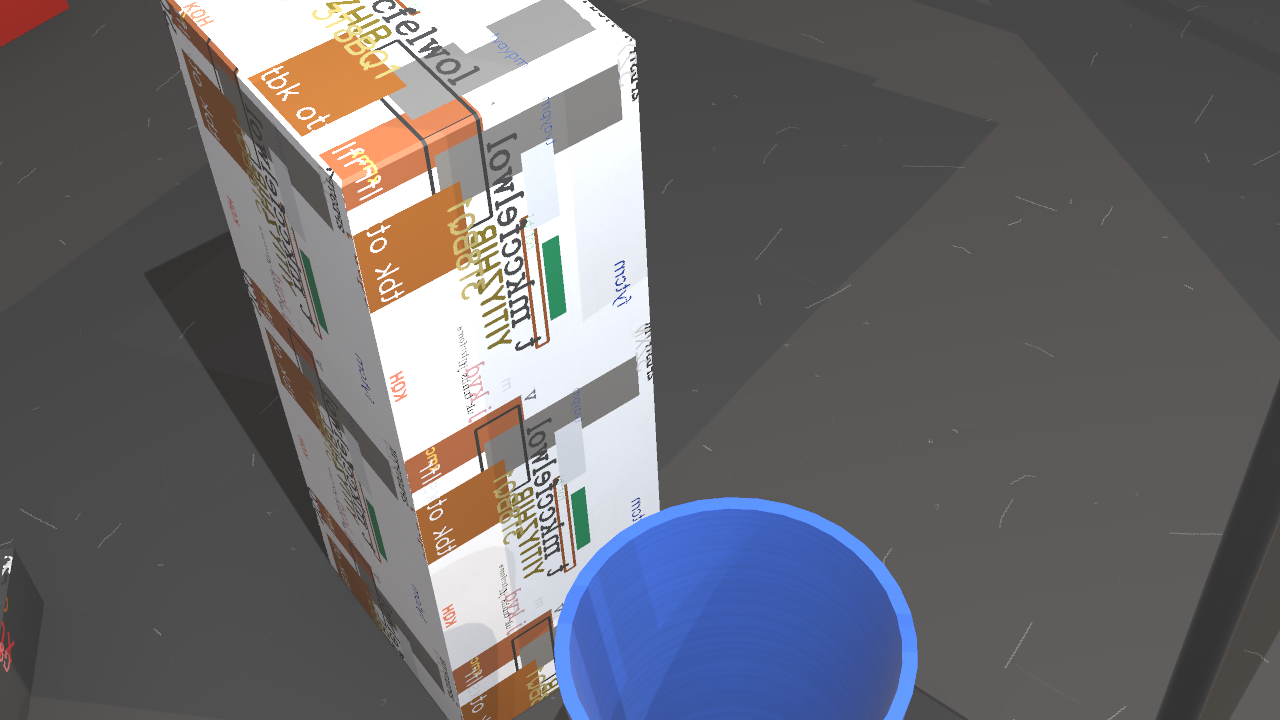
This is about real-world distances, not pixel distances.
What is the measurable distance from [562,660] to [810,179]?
0.28 meters

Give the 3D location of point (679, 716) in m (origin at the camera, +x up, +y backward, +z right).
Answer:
(-0.085, -0.419, 0.009)

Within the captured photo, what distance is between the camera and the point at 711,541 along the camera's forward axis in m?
0.38

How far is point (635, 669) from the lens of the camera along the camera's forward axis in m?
0.40

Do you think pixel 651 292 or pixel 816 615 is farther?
pixel 651 292

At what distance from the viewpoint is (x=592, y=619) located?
0.37m

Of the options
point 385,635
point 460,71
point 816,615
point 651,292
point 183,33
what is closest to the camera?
point 460,71

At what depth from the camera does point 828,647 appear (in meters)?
0.39

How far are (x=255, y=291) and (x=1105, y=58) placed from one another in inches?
13.92

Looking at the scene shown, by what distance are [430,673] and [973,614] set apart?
0.488ft

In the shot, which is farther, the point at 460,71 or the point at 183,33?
the point at 183,33

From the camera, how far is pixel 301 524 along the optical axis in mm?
512

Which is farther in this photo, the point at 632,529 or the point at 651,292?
the point at 651,292

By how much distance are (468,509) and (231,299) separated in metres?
0.21

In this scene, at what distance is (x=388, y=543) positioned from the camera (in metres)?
0.42

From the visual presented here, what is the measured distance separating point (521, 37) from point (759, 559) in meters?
0.13

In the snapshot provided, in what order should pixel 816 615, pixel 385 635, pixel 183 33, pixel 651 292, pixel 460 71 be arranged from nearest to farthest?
pixel 460 71
pixel 183 33
pixel 816 615
pixel 385 635
pixel 651 292

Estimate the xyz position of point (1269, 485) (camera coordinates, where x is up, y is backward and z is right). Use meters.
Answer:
(-0.021, -0.296, 0.106)

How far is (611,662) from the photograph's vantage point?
38.4 centimetres

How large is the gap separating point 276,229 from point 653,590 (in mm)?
112

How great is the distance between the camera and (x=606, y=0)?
0.67m

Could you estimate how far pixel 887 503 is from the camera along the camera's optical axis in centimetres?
50.8

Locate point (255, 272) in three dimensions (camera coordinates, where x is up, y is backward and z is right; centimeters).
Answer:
(2.0, -39.9, -8.7)
